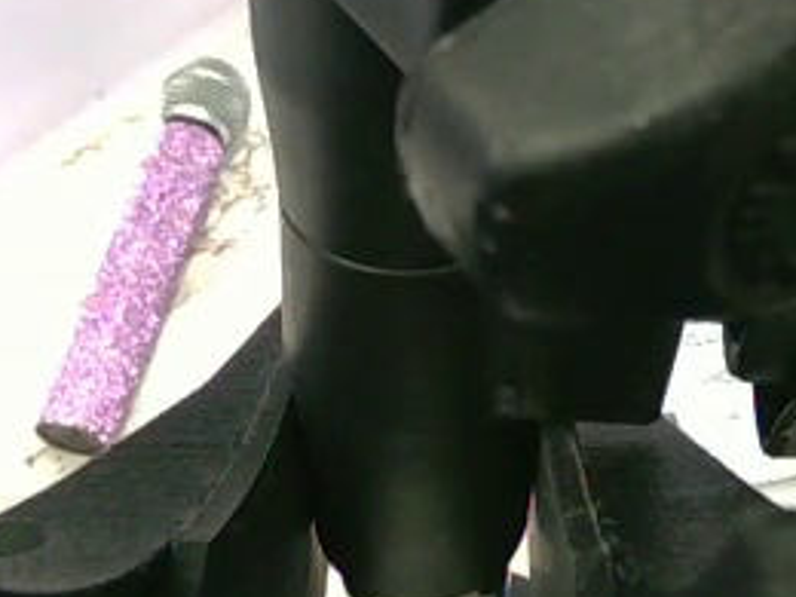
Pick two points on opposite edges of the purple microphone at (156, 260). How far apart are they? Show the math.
Actual size: about 3.8 cm
Edges: (112, 244), (183, 271)
Apparent size = sqrt((183 - 112)^2 + (271 - 244)^2) = 76 px
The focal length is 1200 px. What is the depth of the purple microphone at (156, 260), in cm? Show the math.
Depth = focal length * actual size / apparent size = 1200 * 3.8 / 76 = 60.0 cm
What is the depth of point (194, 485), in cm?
8.6
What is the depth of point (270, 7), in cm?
7.9
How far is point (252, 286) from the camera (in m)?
0.634
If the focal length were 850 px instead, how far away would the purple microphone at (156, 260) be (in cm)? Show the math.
Depth = focal length * actual size / apparent size = 850 * 3.8 / 76 = 42.5 cm
